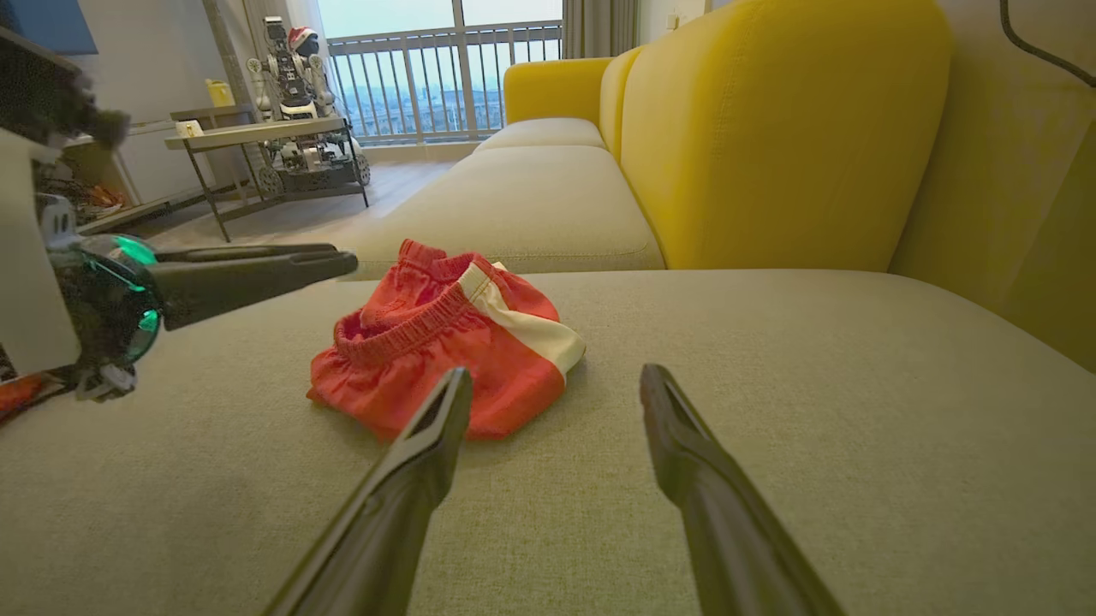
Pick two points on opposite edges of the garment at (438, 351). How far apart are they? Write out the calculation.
Physical size ≈ 13.3 cm
Opposite edges: (364, 305), (539, 414)
Size in the image = √((539 − 364)² + (414 − 305)²) = 206 px
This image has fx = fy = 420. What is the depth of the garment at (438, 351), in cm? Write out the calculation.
Distance = focal length × physical size / size in the image = 420 × 13.3 / 206 = 27.1 cm
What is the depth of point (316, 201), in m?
2.609
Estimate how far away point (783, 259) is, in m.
0.612
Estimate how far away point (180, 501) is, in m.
0.239
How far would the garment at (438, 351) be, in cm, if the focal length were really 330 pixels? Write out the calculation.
Distance = focal length × physical size / size in the image = 330 × 13.3 / 206 = 21.3 cm
